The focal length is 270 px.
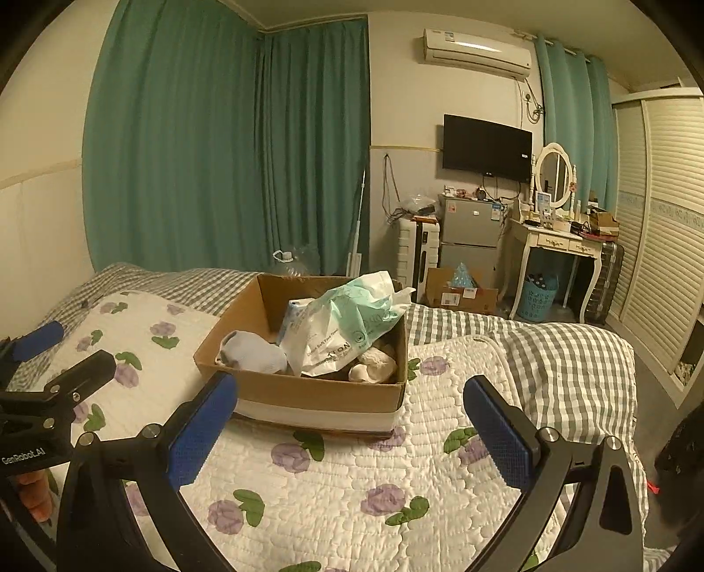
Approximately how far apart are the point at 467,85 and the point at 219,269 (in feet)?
7.122

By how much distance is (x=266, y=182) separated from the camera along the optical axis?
2073 millimetres

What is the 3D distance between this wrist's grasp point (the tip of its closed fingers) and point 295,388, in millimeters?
134

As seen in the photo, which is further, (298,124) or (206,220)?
(298,124)

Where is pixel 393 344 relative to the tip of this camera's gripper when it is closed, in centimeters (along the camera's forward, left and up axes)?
(19.6, -5.0, -2.3)

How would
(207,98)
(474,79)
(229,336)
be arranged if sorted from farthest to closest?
1. (474,79)
2. (207,98)
3. (229,336)

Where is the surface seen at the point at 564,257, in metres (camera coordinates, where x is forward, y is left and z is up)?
(1.743, -1.789, 0.316)

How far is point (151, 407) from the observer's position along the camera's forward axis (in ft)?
0.890

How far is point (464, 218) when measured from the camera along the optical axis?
1.600m

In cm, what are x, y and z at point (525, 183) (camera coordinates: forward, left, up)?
(166.9, -135.6, 87.5)

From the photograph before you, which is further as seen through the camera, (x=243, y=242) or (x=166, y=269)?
(x=243, y=242)

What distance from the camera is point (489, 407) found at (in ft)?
0.265

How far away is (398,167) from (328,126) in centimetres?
66.7

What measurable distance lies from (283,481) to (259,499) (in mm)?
36

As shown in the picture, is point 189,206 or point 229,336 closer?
point 229,336

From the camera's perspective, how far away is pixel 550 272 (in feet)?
5.914

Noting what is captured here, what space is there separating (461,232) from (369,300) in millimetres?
1567

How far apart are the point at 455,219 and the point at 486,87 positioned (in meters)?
1.217

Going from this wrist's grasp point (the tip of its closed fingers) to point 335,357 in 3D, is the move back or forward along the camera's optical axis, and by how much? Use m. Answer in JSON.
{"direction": "forward", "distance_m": 0.164}

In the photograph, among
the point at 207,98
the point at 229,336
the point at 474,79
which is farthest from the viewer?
the point at 474,79

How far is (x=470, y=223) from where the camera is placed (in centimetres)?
160.8

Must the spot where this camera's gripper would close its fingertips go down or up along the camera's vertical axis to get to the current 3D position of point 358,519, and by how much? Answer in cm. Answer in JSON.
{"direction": "down", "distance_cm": 18.0}

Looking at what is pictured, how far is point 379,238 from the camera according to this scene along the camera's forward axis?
84.55 inches

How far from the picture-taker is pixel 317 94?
1782mm

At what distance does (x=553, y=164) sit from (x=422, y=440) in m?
2.307

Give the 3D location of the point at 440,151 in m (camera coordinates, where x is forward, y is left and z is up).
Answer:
(1.773, -0.673, 1.089)

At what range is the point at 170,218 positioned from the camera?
3.818 feet
